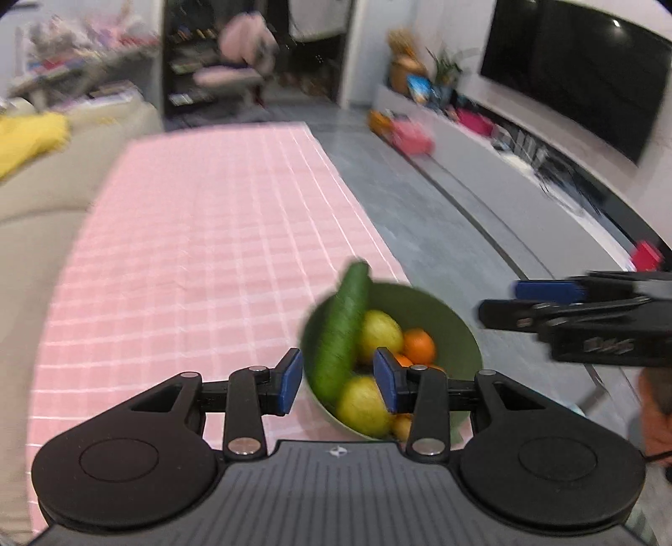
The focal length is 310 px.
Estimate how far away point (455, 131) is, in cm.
169.4
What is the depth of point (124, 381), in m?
0.30
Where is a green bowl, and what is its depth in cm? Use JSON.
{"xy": [454, 331], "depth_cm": 34.1}
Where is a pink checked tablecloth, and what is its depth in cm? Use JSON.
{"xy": [201, 234], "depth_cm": 49.7}
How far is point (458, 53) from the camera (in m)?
1.70
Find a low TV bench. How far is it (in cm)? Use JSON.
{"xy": [524, 177], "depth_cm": 129.9}
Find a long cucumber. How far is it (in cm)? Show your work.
Position in the image: (342, 331)
Edges: (322, 329), (361, 339)
Size in pixels = √((361 - 322)² + (339 - 329)²) = 40 px
Real size ≈ 3.9 cm
Depth = focal length × real size / size in pixels = 310 × 3.9 / 40 = 30.2 cm
